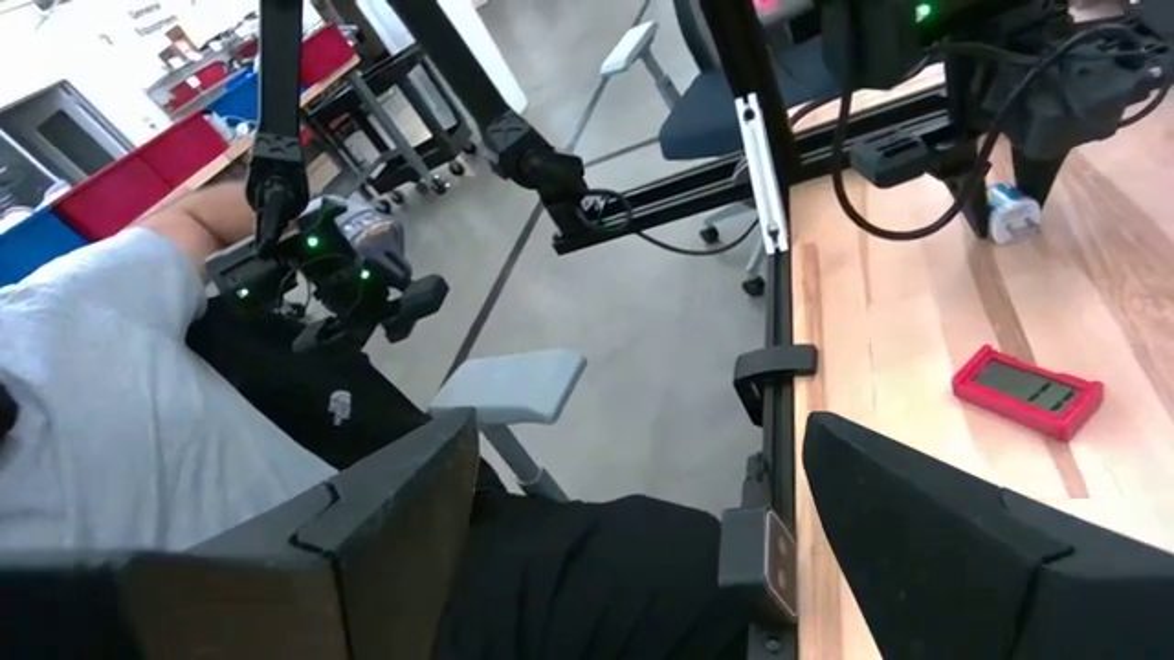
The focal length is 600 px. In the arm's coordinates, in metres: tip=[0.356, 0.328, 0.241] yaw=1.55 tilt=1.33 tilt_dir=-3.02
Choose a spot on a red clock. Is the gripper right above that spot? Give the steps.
Red clock: pixel (1046, 400)
Where the gripper would land: below the picture
Error right in the picture: about 0.142 m
Error up in the picture: about 0.162 m
Picture right, in the arm's axes = (cos(yaw), sin(yaw)) = (cos(1.55), sin(1.55)) = (0.021, 1.000)
Picture up, in the arm's axes = (-sin(yaw), cos(yaw)) = (-1.000, 0.021)
Move = error right * picture right + error up * picture up = 0.142 * (0.021, 1.000) + 0.162 * (-1.000, 0.021) = (-0.159, 0.145) m
Goal = tip + move = (0.356, 0.328) + (-0.159, 0.145) = (0.197, 0.473) m
Length of the move = sqrt((-0.159)^2 + 0.145^2) = 0.215 m
Lined up (within 0.02 m)? 0.215 >= 0.02, so no
